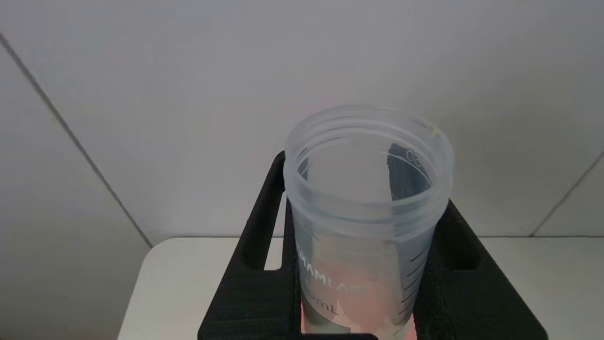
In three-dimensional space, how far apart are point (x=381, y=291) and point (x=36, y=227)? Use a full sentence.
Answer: The direct distance between point (x=381, y=291) and point (x=36, y=227) works out to 39.7 cm.
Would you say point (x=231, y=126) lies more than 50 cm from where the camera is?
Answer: no
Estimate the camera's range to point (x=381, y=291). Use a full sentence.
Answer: The distance between the camera and point (x=381, y=291) comes out to 8.4 cm.
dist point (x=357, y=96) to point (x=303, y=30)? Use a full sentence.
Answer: The vector from point (x=357, y=96) to point (x=303, y=30) has a length of 5.7 cm.
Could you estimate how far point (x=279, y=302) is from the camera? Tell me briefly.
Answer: Along the camera's viewing axis, point (x=279, y=302) is 7.1 cm out.
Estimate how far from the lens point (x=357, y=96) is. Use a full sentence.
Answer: In this image, the depth of point (x=357, y=96) is roughly 23.6 cm.
